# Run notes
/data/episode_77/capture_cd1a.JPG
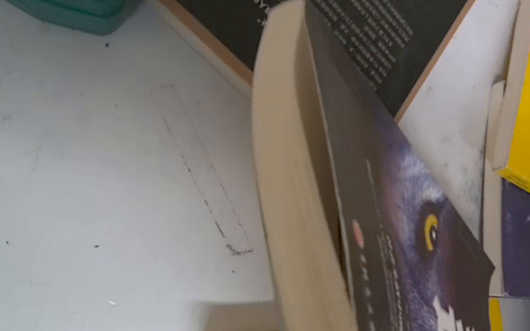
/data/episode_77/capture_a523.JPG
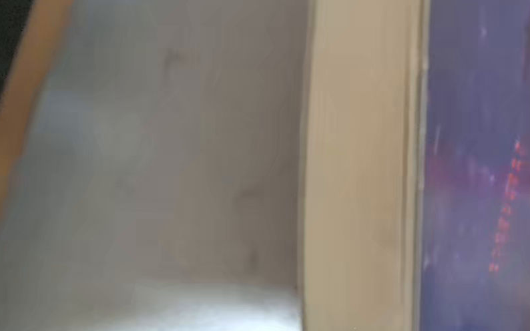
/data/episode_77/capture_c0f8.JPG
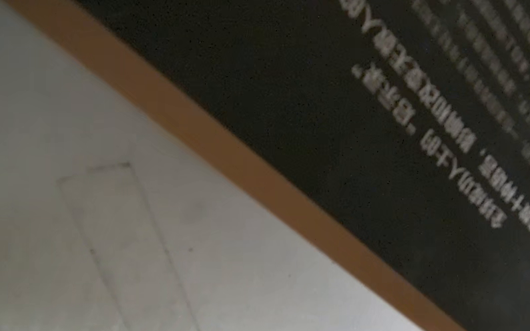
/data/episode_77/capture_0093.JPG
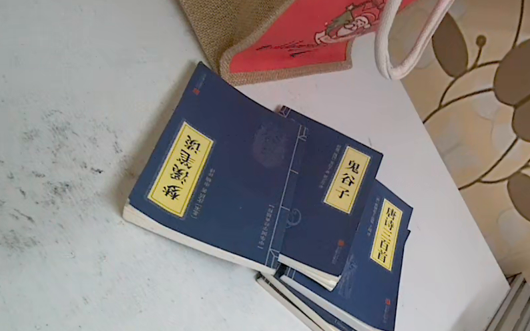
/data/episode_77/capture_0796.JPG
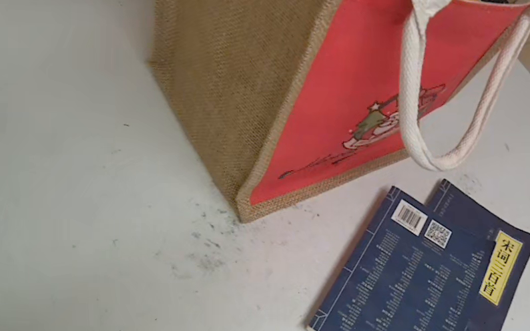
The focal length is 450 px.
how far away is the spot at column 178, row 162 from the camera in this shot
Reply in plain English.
It's roughly 45.6 centimeters from the lens.
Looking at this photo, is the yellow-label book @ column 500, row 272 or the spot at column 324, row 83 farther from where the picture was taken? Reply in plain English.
The yellow-label book @ column 500, row 272.
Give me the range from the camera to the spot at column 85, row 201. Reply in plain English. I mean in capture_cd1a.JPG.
Estimated at 23.9 centimeters.
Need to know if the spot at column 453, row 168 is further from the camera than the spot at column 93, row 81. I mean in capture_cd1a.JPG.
Yes.
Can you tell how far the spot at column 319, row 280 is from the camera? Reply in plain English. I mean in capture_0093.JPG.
Approximately 41.0 centimeters.
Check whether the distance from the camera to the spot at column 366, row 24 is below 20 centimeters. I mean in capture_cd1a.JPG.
No.
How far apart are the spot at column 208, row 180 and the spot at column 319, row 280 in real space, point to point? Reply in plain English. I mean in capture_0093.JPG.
I get 13.2 centimeters.
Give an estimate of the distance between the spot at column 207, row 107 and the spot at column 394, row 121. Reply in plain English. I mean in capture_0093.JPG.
About 33.1 centimeters.
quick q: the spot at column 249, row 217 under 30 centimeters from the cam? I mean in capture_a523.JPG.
Yes.
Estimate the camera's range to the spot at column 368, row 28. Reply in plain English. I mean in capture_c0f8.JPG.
The camera is 8.7 centimeters from the spot at column 368, row 28.
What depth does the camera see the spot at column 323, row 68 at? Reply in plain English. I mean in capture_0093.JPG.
63.0 centimeters from the camera.
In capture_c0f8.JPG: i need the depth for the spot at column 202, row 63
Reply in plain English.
Somewhere near 8.2 centimeters.
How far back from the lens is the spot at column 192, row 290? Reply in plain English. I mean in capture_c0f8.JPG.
The spot at column 192, row 290 sits about 9.8 centimeters away.
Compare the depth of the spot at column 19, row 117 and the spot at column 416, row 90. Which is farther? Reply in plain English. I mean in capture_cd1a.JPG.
The spot at column 416, row 90, I'd say.
